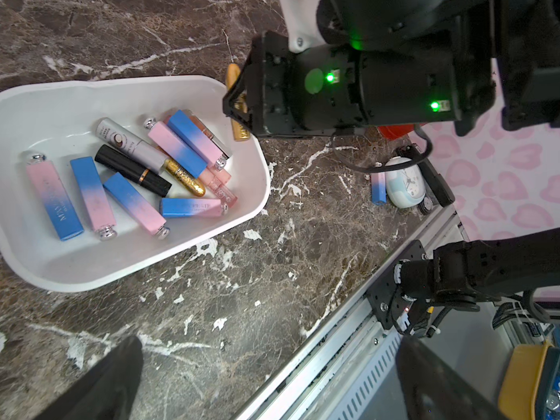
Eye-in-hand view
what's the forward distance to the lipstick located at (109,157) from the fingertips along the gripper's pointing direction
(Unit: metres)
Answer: 0.207 m or so.
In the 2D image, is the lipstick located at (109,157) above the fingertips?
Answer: Yes.
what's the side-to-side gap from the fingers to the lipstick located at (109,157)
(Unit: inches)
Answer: For the lipstick located at (109,157): 6.6 in left.
